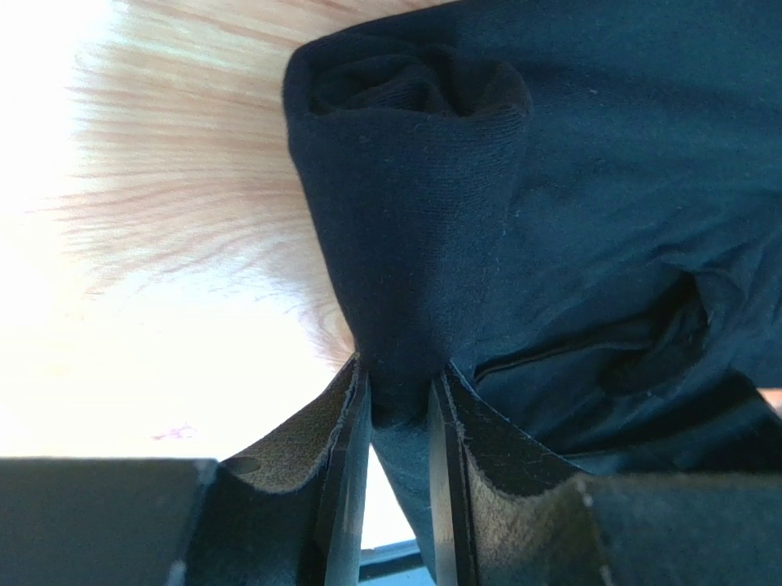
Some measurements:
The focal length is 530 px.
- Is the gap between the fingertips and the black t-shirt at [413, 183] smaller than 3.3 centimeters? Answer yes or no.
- no
